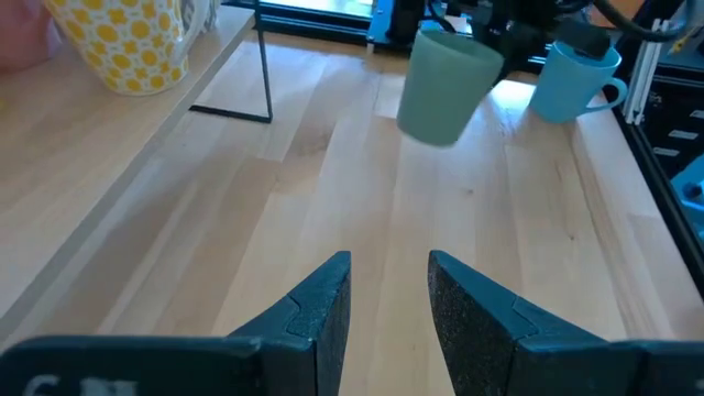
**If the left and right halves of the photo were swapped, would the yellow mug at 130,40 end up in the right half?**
yes

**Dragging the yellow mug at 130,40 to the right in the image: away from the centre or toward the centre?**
toward the centre

